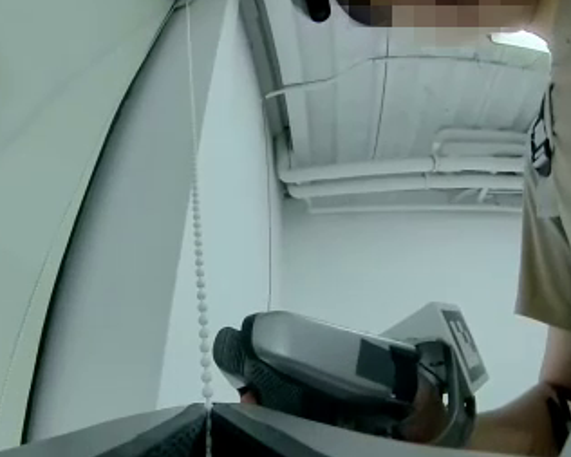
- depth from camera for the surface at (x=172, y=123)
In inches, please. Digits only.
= 19.9
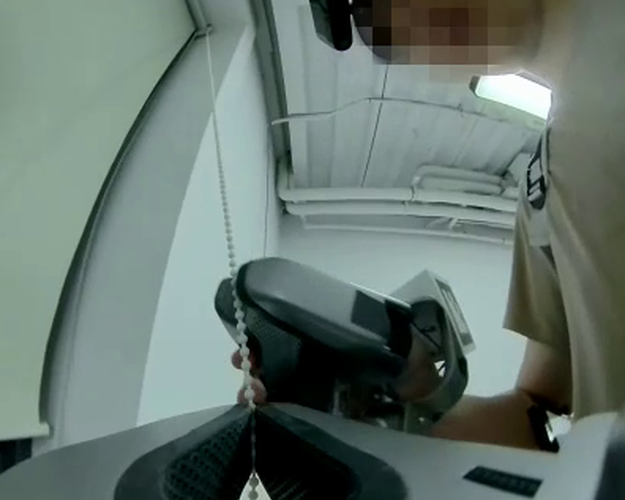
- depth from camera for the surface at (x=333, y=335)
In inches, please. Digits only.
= 4.3
